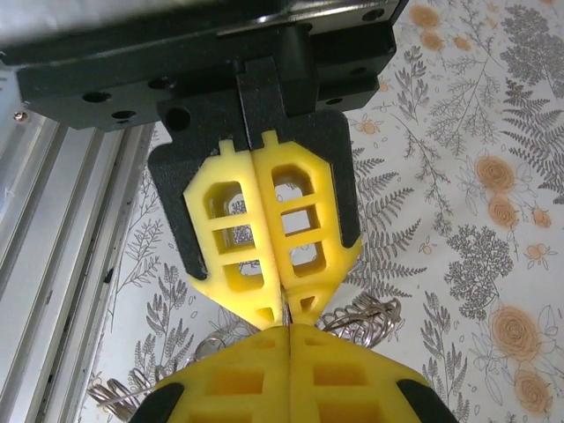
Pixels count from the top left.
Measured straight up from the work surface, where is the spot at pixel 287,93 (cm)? 19.0
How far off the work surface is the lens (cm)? 25.7
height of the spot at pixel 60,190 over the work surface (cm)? 0.0
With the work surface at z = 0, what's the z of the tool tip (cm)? 15.8
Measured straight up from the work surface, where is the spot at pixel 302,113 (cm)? 18.7
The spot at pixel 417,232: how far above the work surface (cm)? 0.0
